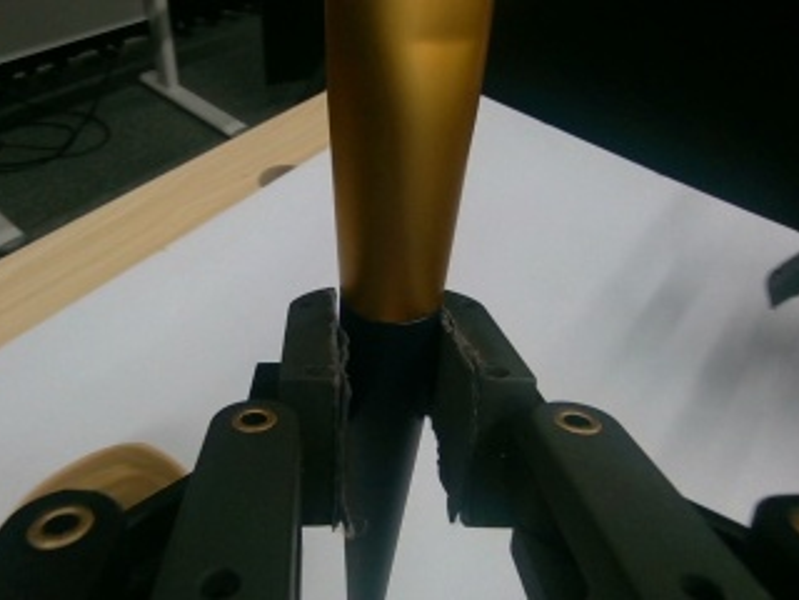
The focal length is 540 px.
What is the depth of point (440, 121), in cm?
7.1
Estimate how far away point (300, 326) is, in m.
0.093
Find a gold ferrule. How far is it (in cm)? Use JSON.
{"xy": [405, 43], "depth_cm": 6.5}
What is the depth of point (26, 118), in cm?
161.0
